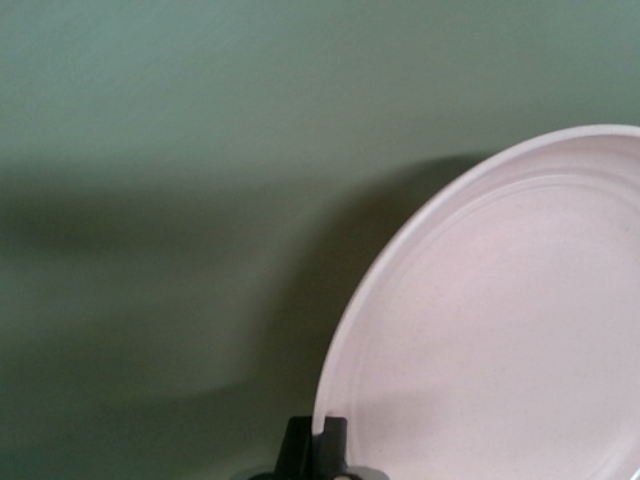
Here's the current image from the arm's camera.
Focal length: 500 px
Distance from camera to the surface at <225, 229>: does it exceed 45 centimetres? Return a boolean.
False
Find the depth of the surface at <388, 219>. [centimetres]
20.2
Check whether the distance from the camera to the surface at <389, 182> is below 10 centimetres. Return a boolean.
False
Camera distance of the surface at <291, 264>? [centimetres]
19.1
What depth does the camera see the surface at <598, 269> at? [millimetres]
173
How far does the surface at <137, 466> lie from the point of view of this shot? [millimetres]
185
